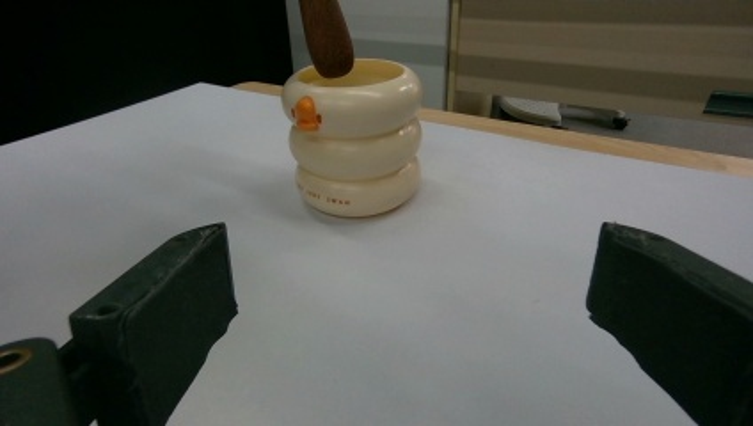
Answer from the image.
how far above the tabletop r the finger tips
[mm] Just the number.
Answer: 103
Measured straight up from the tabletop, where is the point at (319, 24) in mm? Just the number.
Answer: 134
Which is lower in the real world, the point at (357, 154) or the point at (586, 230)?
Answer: point at (586, 230)
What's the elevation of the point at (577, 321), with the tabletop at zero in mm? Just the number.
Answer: 0
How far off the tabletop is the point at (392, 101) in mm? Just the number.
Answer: 89
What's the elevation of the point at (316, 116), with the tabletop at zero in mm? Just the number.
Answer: 85
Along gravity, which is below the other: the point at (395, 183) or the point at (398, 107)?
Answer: point at (395, 183)
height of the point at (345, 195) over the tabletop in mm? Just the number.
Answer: 25
